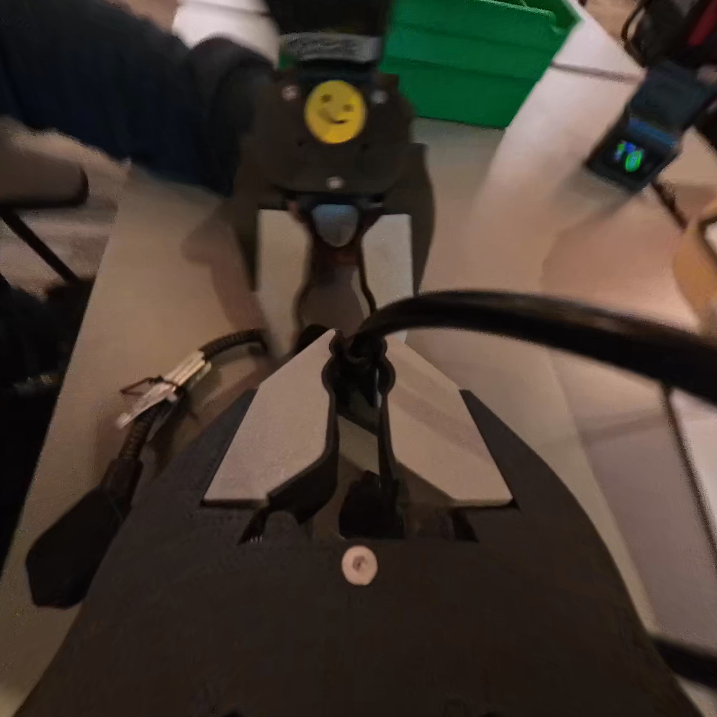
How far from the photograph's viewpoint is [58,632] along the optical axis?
0.133m

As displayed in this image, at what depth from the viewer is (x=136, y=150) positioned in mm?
229

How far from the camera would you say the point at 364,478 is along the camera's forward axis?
181mm

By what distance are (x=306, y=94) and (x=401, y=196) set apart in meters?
0.062

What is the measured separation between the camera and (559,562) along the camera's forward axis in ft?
0.177

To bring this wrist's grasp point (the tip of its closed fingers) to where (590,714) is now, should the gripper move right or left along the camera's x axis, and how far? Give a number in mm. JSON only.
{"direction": "right", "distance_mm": 29}

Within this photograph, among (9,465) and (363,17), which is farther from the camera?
(9,465)

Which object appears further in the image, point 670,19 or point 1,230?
point 670,19

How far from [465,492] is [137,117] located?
30.4 cm

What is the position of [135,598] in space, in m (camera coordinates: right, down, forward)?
(-0.036, 0.039, 0.049)

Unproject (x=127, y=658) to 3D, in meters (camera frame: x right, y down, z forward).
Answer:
(-0.031, 0.040, 0.040)

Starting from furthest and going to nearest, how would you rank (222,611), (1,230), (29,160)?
1. (1,230)
2. (29,160)
3. (222,611)

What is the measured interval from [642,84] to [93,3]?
0.514 m

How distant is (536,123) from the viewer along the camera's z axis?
1.332 ft

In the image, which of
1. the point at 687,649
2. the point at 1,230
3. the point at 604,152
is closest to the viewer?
the point at 687,649

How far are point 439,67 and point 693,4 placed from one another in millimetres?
2309

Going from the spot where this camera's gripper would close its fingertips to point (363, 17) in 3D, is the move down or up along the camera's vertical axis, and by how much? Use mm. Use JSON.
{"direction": "up", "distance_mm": 94}

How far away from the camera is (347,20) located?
0.097m

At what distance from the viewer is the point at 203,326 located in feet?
0.673

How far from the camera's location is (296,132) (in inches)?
5.54

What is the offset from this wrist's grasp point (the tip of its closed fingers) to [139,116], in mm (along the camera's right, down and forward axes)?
(-153, -155, 57)

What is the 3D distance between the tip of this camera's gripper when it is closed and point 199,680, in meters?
0.129

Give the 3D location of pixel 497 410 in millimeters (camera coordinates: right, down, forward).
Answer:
(101, 38, 218)

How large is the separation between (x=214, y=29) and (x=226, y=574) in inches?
22.23

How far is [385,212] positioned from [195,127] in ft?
0.545

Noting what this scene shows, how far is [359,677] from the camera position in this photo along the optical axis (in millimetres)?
39
